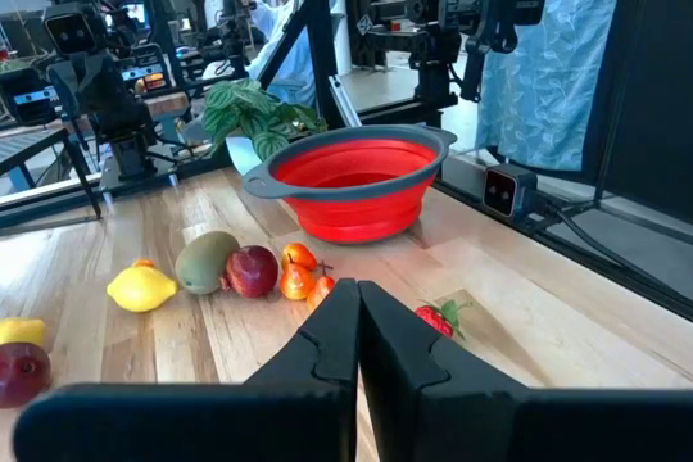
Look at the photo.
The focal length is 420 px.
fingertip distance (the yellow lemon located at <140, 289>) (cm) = 33.2
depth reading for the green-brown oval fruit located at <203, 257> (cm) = 39.1
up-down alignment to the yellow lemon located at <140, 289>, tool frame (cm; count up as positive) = -12.5
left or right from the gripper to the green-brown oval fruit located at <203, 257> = left
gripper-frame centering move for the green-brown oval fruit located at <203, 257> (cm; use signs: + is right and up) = [-12.2, -9.8]
